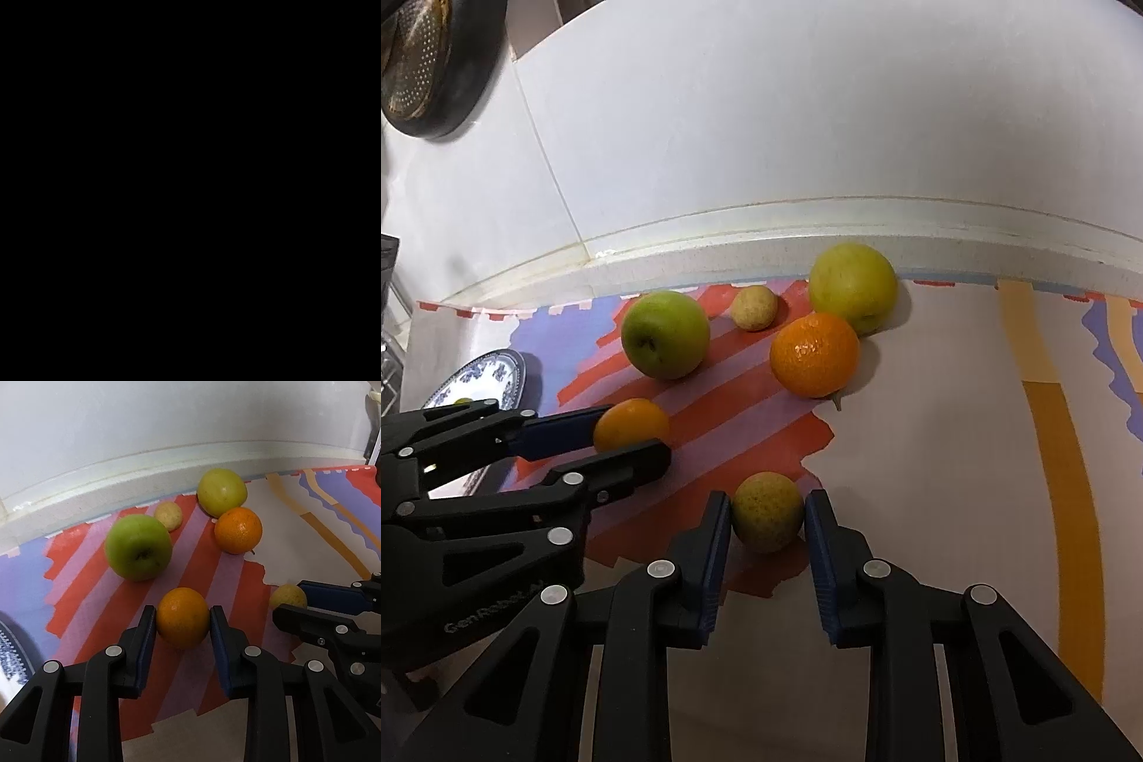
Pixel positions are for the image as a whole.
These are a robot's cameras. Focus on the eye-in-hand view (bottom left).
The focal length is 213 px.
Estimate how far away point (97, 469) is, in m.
0.18
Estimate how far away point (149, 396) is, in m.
0.15
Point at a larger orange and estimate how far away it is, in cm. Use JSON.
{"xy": [237, 529], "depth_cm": 16.1}
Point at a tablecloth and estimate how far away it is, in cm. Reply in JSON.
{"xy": [341, 517], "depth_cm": 23.1}
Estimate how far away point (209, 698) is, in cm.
10.6
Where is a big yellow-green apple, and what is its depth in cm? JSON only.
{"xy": [221, 493], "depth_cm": 18.6}
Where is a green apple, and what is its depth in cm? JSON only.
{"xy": [138, 548], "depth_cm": 13.6}
